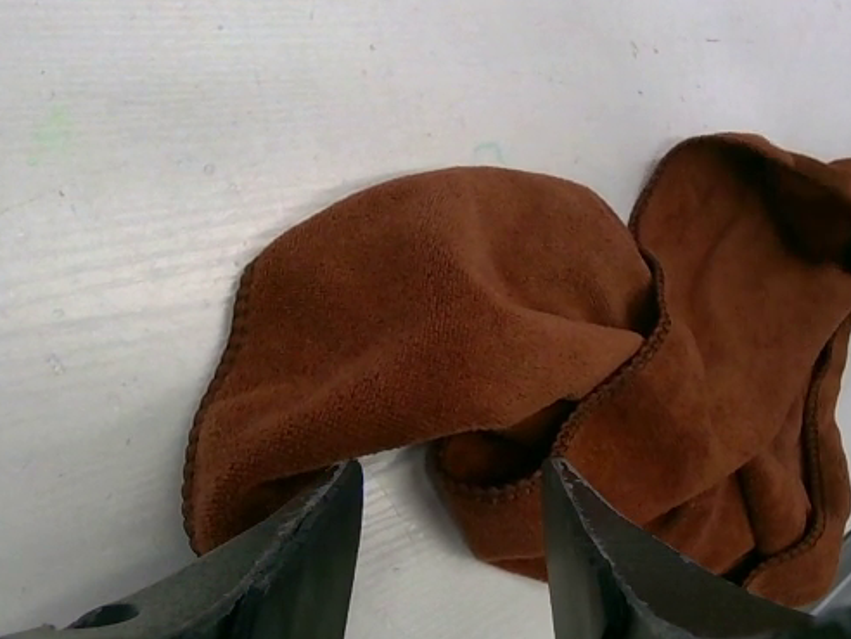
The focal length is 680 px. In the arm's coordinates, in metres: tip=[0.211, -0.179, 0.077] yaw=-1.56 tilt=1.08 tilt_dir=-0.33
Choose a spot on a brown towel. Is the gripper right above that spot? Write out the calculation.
Brown towel: at (476, 312)
Going straight down, the gripper lands at: (389, 465)
Offset right in the image ≈ 0.013 m
Offset up in the image ≈ 0.039 m
Image right, in the arm's axes = (cos(yaw), sin(yaw)) = (cos(-1.56), sin(-1.56)) = (0.011, -1.000)
Image up, in the arm's axes = (-sin(yaw), cos(yaw)) = (1.000, 0.011)
Move = offset right · image right + offset up · image up = 0.013 · (0.011, -1.000) + 0.039 · (1.000, 0.011) = (0.039, -0.013) m
New position = tip + move = (0.211, -0.179) + (0.039, -0.013) = (0.250, -0.192) m
Length of the move = √(0.039² + (-0.013)²) = 0.041 m
Lined up (within 0.02 m)? 0.041 ≥ 0.02, so no
